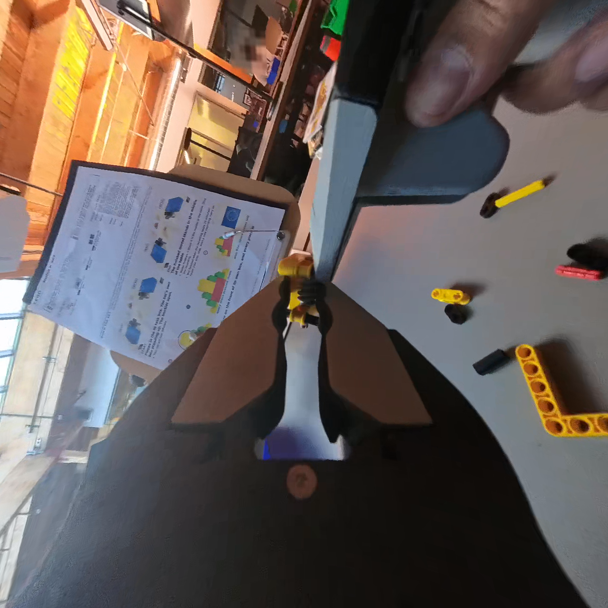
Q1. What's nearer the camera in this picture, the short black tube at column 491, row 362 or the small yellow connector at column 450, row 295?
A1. the short black tube

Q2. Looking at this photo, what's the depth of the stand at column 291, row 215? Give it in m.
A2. 0.376m

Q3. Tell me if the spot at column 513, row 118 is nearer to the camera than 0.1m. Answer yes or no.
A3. no

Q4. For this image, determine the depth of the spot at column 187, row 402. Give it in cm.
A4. 6.9cm

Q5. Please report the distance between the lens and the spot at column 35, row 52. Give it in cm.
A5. 299.6cm

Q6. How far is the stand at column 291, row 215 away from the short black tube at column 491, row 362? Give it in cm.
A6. 31.3cm

